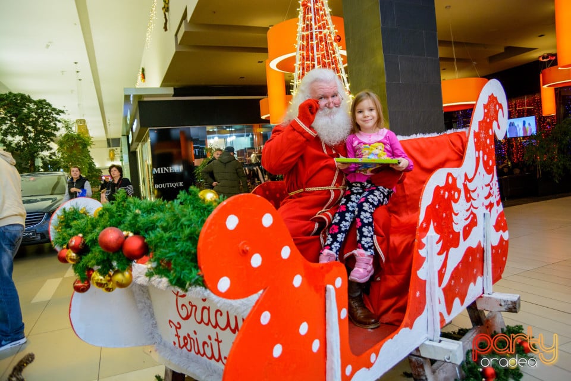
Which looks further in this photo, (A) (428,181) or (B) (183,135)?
(B) (183,135)

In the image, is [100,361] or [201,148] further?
[201,148]

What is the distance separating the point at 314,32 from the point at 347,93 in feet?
2.87

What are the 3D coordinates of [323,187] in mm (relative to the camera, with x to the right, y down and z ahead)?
(178, -13, 1812)

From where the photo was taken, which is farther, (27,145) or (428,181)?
(27,145)

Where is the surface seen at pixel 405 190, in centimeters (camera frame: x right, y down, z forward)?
(64, 0, 206)

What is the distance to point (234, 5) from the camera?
607 centimetres

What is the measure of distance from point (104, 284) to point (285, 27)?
13.5 feet

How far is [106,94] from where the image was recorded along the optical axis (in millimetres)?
15594

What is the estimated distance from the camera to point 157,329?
145 cm

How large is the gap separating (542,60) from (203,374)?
12.0 m

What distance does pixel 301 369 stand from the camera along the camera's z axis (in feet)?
3.25

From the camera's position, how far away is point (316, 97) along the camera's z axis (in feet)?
6.09

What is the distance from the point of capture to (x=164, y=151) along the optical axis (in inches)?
401

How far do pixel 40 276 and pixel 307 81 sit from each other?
4818 mm

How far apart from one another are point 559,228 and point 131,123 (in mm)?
12620

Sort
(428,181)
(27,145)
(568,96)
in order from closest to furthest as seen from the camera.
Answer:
(428,181) < (27,145) < (568,96)

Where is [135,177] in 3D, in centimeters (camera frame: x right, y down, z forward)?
(-732, -65, 1872)

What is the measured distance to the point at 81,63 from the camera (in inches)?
436

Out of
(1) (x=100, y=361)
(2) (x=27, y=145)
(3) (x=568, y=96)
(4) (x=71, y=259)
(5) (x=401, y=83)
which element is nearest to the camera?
(4) (x=71, y=259)

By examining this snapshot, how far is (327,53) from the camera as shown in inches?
112

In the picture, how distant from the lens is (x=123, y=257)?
100 cm

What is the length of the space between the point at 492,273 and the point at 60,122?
11230mm
